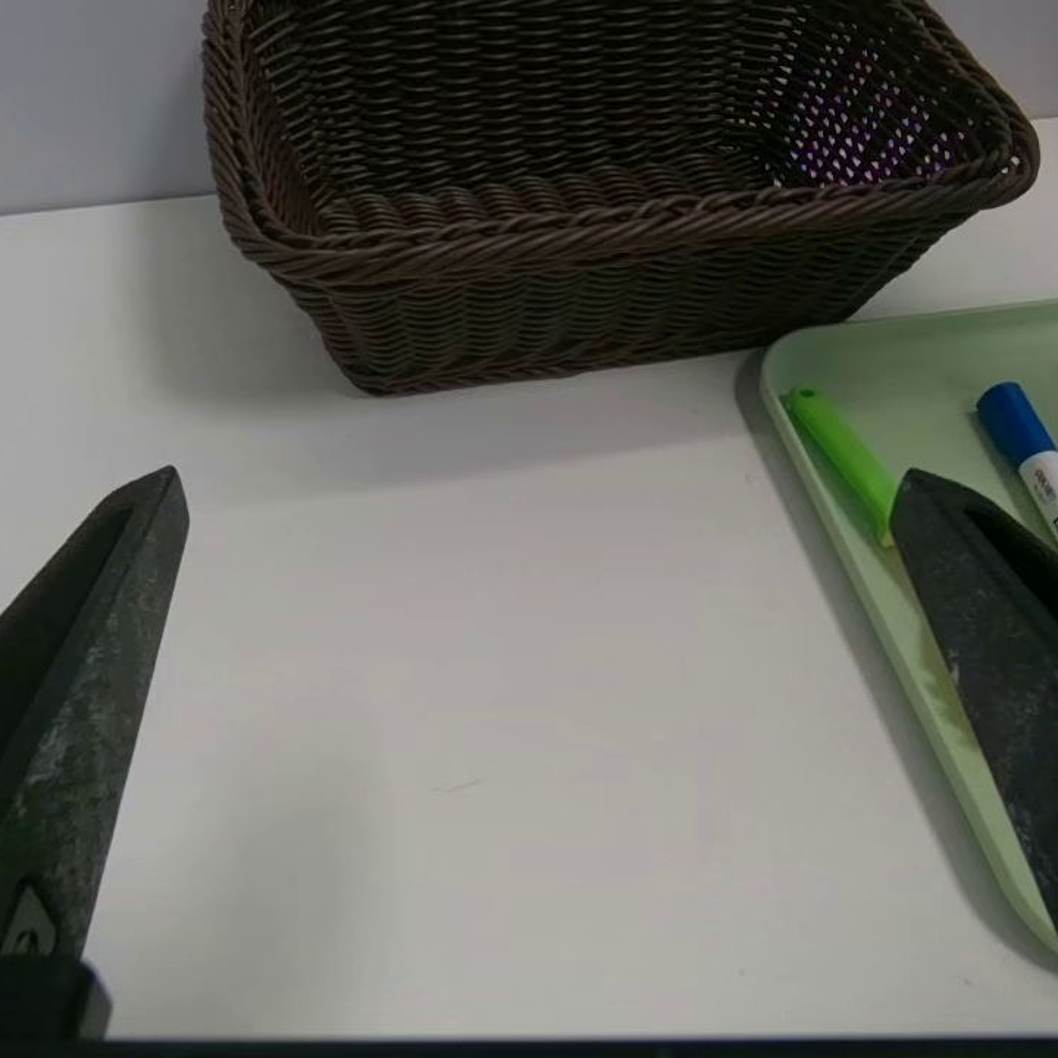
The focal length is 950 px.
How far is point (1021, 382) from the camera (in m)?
0.399
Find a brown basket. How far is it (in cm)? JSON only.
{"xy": [551, 185], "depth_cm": 47.7}
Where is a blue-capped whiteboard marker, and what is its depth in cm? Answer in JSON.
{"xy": [1021, 438], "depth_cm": 36.5}
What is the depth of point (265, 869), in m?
0.290
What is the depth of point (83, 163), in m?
0.475
